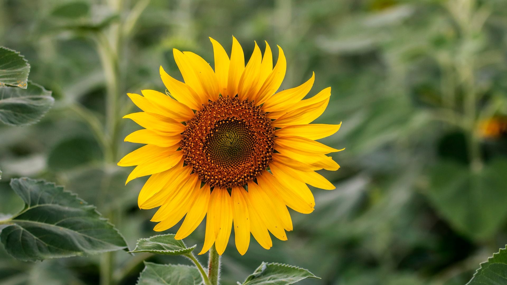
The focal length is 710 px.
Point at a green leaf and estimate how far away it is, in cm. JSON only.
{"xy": [163, 245], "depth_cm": 49.2}
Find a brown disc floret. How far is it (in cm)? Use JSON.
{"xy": [228, 142], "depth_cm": 56.7}
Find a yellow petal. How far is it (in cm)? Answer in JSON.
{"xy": [240, 219], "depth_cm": 52.8}
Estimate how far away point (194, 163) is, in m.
0.547
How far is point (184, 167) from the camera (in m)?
0.545
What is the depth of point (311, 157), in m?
0.518
